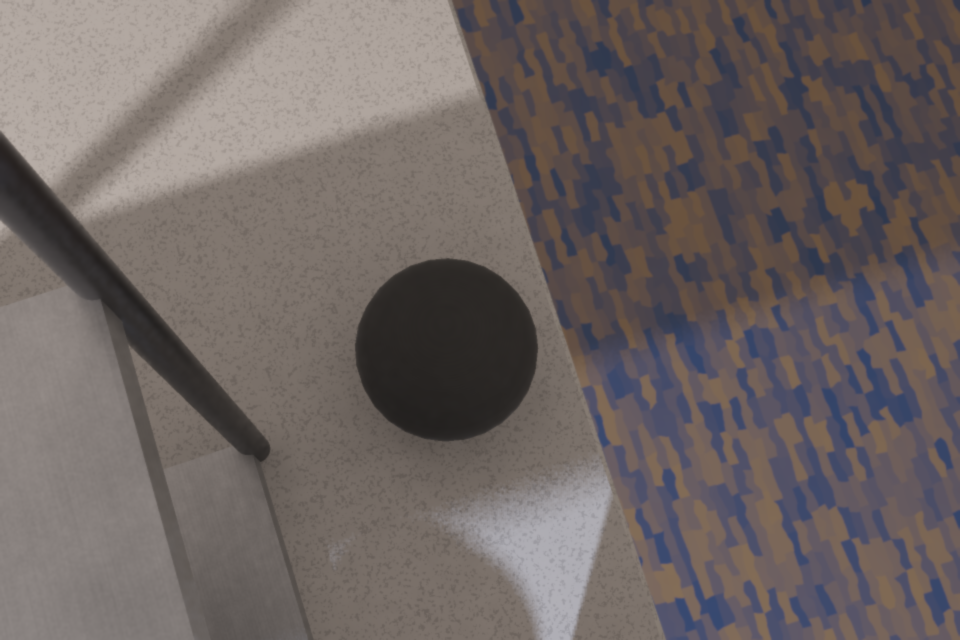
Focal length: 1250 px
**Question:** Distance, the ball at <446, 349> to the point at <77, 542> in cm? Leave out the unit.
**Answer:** 18.2

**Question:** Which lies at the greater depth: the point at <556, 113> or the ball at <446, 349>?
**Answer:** point at <556, 113>

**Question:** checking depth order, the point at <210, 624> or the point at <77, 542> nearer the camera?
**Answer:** point at <77, 542>

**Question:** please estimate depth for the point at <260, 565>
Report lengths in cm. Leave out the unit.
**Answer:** 45.0

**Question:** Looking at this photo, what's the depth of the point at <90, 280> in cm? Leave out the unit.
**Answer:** 26.3

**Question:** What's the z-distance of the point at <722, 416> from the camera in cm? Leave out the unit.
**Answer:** 137.2

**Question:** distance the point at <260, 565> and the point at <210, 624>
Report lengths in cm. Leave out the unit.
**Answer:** 2.7

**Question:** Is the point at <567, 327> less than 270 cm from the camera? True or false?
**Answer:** True.

